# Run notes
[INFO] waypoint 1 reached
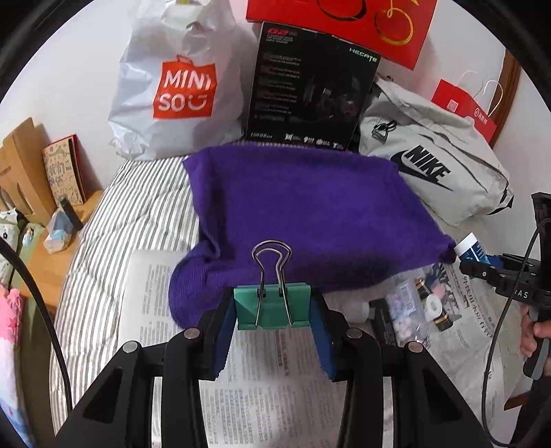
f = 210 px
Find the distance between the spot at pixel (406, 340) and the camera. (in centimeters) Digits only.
17.0
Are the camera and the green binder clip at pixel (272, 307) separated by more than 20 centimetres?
no
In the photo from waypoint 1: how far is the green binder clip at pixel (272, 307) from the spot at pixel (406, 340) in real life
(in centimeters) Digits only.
16.7
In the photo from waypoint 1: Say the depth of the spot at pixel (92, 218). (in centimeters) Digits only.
21.7
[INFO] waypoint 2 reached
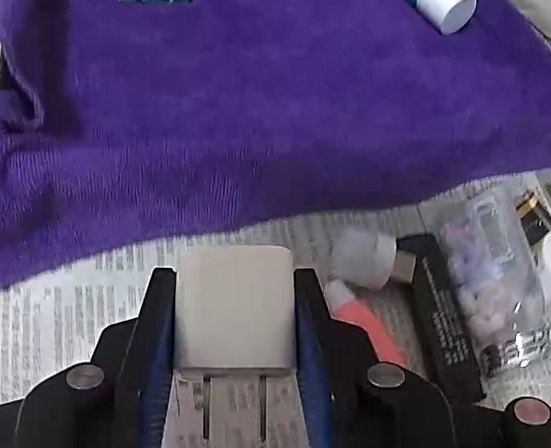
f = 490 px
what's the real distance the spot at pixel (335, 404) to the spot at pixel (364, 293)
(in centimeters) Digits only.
13.3
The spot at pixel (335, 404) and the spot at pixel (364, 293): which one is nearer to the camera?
spot at pixel (335, 404)
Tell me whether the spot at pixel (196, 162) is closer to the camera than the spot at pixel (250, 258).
no
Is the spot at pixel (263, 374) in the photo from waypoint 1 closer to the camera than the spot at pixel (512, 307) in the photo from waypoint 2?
yes
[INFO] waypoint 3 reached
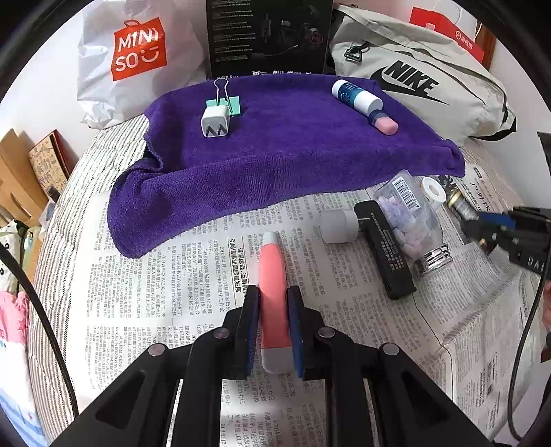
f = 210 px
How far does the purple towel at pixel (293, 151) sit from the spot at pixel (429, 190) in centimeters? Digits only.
12.1
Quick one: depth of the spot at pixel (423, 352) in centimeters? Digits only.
9.9
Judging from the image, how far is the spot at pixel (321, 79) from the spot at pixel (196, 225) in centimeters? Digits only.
29.6
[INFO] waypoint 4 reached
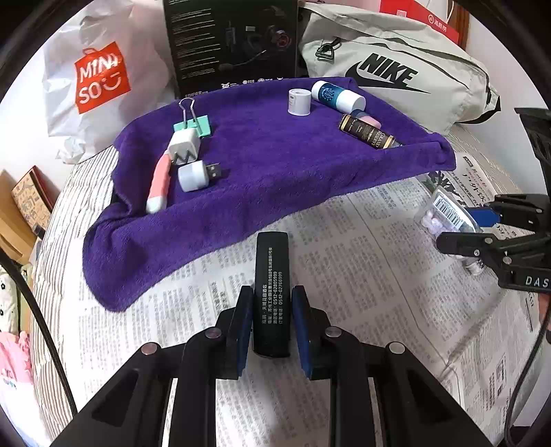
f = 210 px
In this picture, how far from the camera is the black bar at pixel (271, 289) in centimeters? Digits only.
11.8
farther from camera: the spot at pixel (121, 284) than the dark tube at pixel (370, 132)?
no
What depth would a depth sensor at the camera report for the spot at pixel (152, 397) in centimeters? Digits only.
4.6
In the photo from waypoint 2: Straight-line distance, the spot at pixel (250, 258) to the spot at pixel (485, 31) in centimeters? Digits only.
31.0
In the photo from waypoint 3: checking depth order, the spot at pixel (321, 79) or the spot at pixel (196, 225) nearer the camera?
spot at pixel (196, 225)
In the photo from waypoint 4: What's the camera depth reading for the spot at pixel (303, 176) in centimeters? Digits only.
13.3
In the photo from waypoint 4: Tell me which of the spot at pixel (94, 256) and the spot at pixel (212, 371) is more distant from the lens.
spot at pixel (94, 256)
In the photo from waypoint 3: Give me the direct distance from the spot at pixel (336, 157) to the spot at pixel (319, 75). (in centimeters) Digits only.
22.6
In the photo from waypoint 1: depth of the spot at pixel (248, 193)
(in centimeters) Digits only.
27.4
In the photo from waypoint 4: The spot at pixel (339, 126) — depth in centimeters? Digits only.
21.5
